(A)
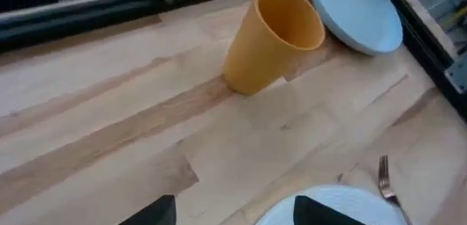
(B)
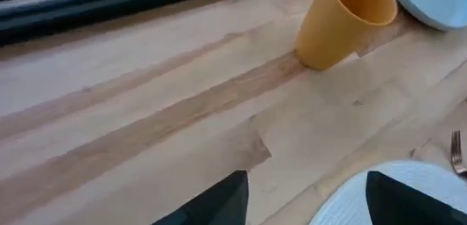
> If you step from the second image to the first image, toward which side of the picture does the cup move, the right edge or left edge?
left edge
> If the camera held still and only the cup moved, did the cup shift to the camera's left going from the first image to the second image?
no
